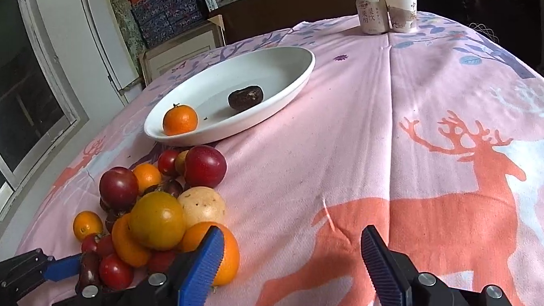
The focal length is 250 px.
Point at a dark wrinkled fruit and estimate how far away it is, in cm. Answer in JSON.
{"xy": [243, 98], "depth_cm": 28.4}
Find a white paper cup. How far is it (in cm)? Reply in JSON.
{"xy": [401, 3], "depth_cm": 38.3}
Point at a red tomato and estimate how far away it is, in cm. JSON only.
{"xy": [117, 274], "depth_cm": 13.9}
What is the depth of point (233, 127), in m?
0.24
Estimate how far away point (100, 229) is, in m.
0.20
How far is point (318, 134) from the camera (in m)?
0.23
